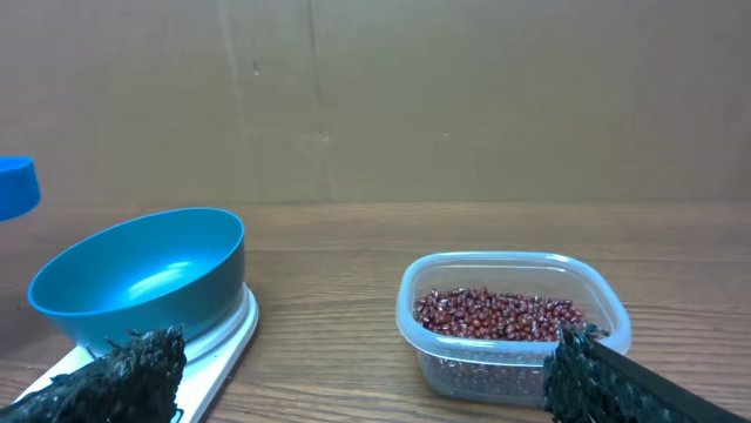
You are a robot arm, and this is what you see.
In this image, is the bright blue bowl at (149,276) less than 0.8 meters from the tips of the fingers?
Yes

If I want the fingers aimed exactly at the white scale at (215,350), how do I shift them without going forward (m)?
0.137 meters left, 0.175 meters down

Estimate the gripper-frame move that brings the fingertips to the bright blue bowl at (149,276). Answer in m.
0.235 meters left, 0.157 meters down, 0.257 meters forward

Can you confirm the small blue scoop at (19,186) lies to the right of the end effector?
No

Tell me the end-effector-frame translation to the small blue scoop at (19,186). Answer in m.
0.325 meters left, 0.053 meters down, 0.249 meters forward

